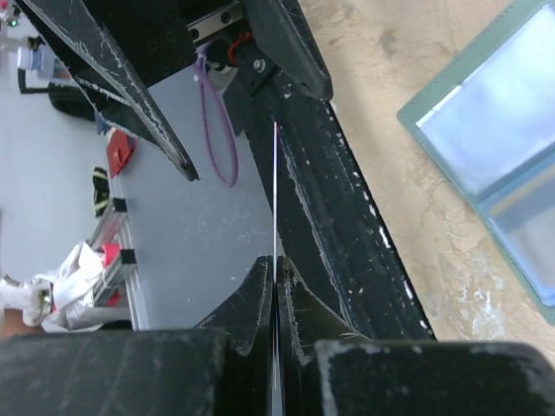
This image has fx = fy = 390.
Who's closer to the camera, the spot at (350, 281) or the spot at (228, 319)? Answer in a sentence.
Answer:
It's the spot at (228, 319).
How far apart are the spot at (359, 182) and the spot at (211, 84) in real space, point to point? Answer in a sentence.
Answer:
I'd say 27.2 centimetres.
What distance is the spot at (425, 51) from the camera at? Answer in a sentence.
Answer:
It's 27.3 centimetres away.
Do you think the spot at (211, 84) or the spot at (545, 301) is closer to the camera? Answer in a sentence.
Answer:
It's the spot at (545, 301).
